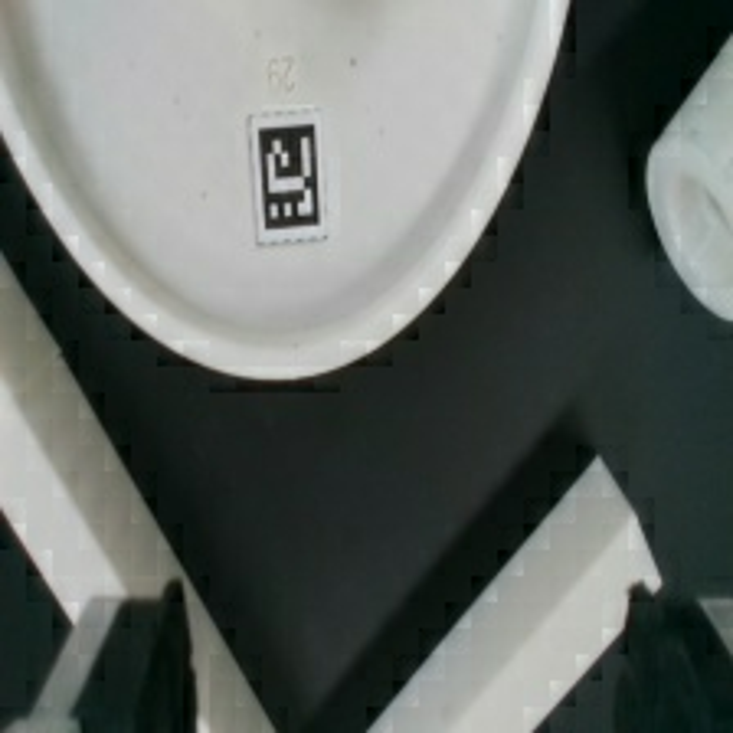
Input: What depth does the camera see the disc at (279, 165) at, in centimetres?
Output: 18.0
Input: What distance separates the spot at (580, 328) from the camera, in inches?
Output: 7.8
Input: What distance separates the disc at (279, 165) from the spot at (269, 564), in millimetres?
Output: 92
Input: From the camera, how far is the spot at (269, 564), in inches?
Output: 8.3
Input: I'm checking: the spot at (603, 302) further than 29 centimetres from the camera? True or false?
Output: False
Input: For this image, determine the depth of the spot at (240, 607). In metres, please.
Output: 0.215
